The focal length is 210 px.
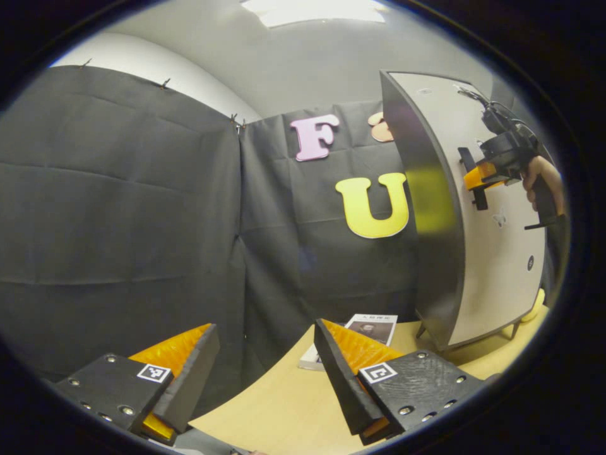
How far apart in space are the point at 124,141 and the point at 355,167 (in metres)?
1.051

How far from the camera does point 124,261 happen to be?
439mm

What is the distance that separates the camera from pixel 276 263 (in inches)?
38.46

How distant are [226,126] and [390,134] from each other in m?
1.003

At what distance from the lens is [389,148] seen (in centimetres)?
92.7

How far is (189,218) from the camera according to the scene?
0.726 meters

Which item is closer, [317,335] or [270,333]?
[317,335]

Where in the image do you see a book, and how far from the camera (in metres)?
[365,328], 0.569 metres

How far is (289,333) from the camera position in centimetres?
95.2

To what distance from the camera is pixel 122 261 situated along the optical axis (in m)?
0.434

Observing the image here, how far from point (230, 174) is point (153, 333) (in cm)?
95.3

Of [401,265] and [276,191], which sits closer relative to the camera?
[401,265]

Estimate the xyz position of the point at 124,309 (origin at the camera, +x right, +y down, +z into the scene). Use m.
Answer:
(-0.542, 0.300, 0.391)

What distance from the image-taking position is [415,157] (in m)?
0.511

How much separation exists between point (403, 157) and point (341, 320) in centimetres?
84.6

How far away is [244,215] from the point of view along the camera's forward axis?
1.034m

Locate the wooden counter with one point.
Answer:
(292, 404)

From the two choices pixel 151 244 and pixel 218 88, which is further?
pixel 218 88

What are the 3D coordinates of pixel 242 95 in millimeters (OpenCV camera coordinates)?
(-685, -1954, 2001)
